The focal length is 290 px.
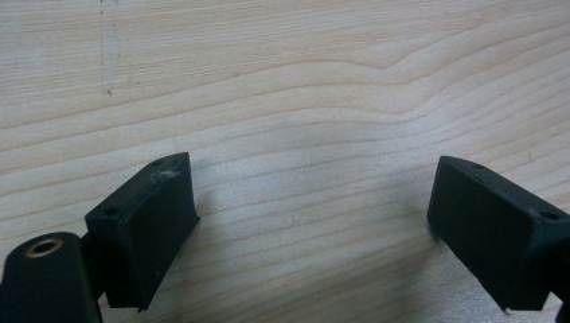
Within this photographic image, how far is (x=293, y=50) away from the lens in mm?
138

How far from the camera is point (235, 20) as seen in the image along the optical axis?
0.480 feet

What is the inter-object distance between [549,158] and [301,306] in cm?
11.1

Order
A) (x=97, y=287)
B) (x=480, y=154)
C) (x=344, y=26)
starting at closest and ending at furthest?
(x=97, y=287) → (x=480, y=154) → (x=344, y=26)

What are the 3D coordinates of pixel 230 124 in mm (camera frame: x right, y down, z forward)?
(-22, -15, 120)

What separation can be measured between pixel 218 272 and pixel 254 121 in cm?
5.9

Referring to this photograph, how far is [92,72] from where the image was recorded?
131mm

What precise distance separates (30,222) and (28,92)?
6.1cm

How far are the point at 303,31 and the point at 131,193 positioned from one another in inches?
4.45

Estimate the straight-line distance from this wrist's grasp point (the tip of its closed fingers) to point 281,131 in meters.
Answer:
0.023

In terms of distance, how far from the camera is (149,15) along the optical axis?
148 millimetres

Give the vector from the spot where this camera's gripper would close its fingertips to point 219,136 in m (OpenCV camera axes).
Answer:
(-0.036, -0.018, 0.004)

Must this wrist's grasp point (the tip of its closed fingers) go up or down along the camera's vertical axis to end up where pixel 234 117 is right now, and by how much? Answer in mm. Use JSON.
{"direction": "up", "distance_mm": 26}

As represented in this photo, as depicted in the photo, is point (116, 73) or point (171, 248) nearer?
point (171, 248)

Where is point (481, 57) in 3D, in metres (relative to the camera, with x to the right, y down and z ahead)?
(0.093, -0.049, 0.137)

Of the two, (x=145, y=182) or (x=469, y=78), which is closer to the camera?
(x=145, y=182)

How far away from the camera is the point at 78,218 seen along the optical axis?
0.103 metres

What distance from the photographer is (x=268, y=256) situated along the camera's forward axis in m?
0.098

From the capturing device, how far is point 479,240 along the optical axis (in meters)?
0.072

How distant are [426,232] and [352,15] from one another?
111 millimetres

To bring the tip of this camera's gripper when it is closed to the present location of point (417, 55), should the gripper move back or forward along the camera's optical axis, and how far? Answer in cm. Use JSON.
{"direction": "forward", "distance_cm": 2.3}

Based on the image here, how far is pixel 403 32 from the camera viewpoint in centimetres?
14.3

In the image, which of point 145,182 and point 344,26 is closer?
point 145,182

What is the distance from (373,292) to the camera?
0.093 meters

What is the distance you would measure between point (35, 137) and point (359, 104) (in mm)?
133

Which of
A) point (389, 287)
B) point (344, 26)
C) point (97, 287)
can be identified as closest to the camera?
point (97, 287)

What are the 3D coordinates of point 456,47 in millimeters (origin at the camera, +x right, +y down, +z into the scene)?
(82, -55, 139)
